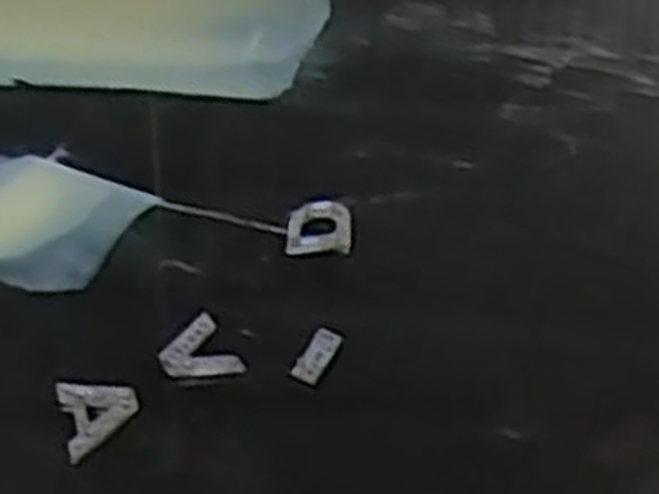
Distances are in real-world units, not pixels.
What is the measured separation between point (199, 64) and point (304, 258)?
0.143m

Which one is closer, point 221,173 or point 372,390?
point 372,390

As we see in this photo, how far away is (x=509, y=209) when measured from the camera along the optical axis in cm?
46.7

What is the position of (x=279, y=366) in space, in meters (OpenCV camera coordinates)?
(-0.016, 0.039, 0.389)

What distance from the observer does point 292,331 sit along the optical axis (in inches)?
15.78

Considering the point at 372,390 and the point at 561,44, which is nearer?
the point at 372,390

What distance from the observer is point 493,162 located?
1.600 ft

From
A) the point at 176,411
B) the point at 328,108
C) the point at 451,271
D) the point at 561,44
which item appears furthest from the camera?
the point at 561,44

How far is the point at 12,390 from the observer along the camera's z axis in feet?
1.225

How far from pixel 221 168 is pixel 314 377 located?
116 mm

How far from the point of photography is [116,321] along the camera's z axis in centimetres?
39.9

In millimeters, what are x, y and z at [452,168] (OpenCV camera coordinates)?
(50, -32, 482)

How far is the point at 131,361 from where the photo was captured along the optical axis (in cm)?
38.4

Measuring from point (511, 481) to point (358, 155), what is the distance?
16.9 centimetres

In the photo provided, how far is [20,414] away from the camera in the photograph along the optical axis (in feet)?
1.204

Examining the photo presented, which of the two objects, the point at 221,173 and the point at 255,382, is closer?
the point at 255,382

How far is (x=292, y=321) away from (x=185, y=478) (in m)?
0.074

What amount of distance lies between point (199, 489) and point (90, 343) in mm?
69

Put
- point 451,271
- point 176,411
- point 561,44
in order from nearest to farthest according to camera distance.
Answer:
point 176,411
point 451,271
point 561,44

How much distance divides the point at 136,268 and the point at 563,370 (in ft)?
0.503

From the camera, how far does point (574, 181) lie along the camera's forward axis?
1.578 feet

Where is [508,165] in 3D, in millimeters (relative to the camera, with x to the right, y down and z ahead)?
(73, -33, 488)

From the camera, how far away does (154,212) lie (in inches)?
17.57
